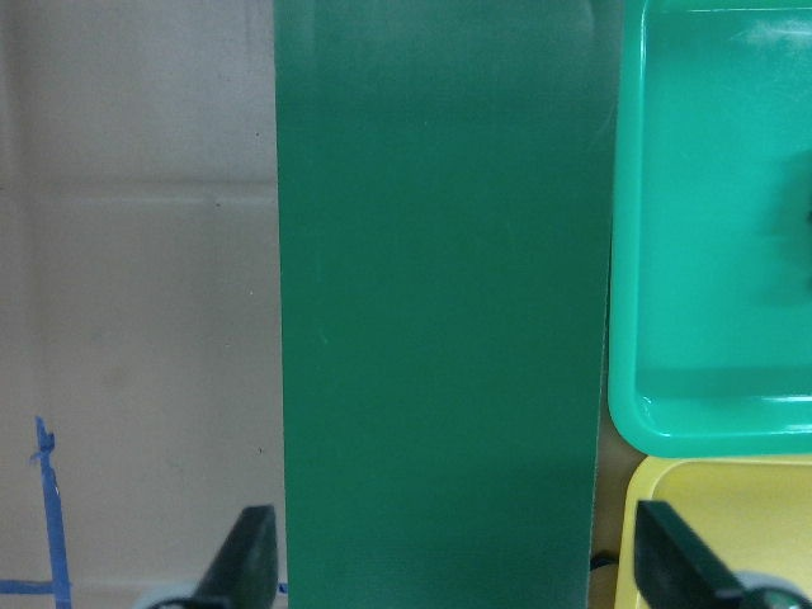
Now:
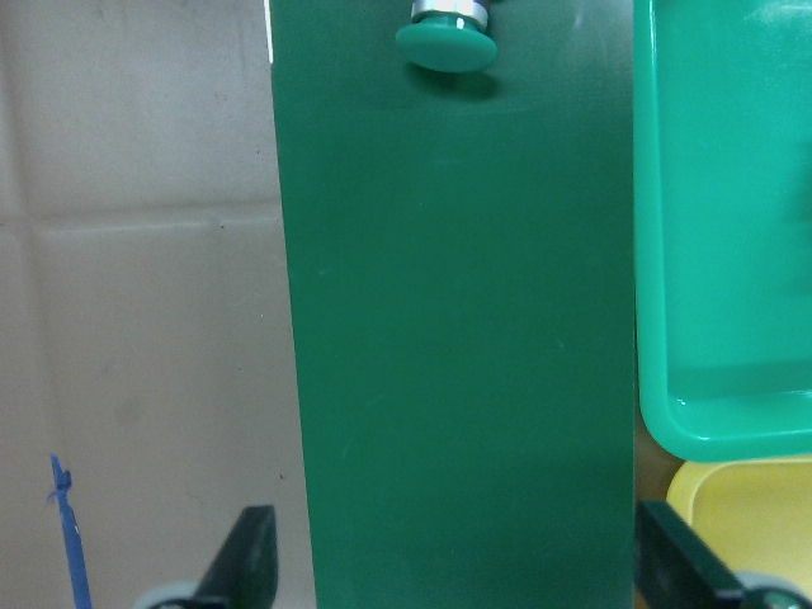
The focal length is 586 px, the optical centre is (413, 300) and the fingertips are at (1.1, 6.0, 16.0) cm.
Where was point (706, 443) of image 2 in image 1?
[668, 440]
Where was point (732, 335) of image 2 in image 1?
[701, 339]
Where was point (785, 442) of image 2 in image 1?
[743, 443]
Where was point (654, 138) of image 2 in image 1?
[637, 147]
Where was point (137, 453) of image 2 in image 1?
[121, 420]
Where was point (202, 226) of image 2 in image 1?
[198, 202]
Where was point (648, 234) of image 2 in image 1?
[626, 236]
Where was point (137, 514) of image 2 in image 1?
[118, 480]
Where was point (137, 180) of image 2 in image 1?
[137, 154]
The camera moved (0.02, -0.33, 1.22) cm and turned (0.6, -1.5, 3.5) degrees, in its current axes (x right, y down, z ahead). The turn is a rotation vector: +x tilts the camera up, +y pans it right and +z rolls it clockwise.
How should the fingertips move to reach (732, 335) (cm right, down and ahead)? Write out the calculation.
Same point in image 1: (701, 339)
Lens distortion: small, but there's too little parallax to triangulate reliably
Estimated depth ≈ 32.3 cm
Right of the camera = (x − centre x) × depth ÷ focal length = (732 − 413) × 32.3 ÷ 586 = 17.6 cm
Down from the camera = (y − centre y) × depth ÷ focal length = (335 − 300) × 32.3 ÷ 586 = 1.9 cm
Offset = (right, down, depth) − fingertips = (17.6, 1.9, 32.3) − (1.1, 6.0, 16.0) = (16.5, -4.1, 16.3) cm
Between the fingers? no
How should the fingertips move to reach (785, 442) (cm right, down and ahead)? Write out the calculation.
Same point in image 1: (743, 443)
Lens distortion: small, but there's too little parallax to triangulate reliably
Estimated depth ≈ 30.1 cm
Right of the camera = (x − centre x) × depth ÷ focal length = (785 − 413) × 30.1 ÷ 586 = 19.1 cm
Down from the camera = (y − centre y) × depth ÷ focal length = (442 − 300) × 30.1 ÷ 586 = 7.3 cm
Offset = (right, down, depth) − fingertips = (19.1, 7.3, 30.1) − (1.1, 6.0, 16.0) = (18.0, 1.3, 14.1) cm
Between the fingers? no
